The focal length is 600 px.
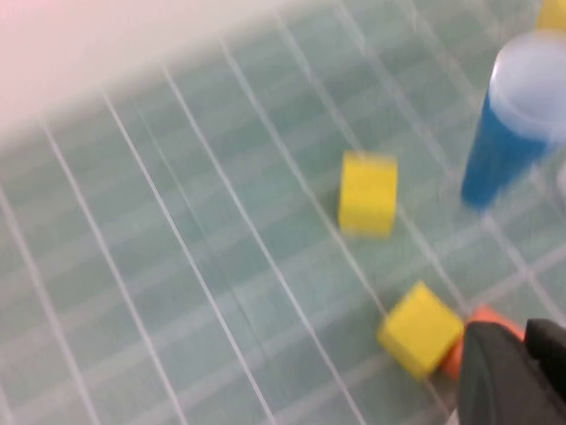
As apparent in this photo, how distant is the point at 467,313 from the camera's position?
0.440m

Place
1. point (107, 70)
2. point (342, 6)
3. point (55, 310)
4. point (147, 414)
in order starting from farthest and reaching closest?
point (342, 6)
point (107, 70)
point (55, 310)
point (147, 414)

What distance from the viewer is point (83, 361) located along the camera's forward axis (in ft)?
1.434

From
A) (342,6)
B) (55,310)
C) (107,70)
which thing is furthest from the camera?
(342,6)

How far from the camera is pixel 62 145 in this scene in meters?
0.520

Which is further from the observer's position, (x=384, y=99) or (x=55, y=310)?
(x=384, y=99)

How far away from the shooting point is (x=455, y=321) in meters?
0.393

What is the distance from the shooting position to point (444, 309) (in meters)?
0.396

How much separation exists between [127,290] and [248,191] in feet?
0.402

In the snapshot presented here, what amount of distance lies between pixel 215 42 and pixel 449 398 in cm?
35.5

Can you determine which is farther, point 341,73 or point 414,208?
point 341,73

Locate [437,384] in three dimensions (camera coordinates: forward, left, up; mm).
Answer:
(414, -105, -118)

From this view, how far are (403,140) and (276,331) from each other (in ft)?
0.639

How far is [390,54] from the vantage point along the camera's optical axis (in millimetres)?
551

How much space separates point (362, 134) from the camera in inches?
20.20

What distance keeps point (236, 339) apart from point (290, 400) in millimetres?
58

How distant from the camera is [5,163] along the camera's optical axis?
1.688 feet

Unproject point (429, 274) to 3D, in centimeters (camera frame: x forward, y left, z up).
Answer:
(45.3, -11.0, -4.7)

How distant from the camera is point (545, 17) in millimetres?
514

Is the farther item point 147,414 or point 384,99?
point 384,99

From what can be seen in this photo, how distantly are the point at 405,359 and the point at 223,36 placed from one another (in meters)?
0.323

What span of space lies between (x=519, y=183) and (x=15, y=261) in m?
0.403

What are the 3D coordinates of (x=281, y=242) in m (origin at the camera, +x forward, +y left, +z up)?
(0.471, 0.001, -0.024)
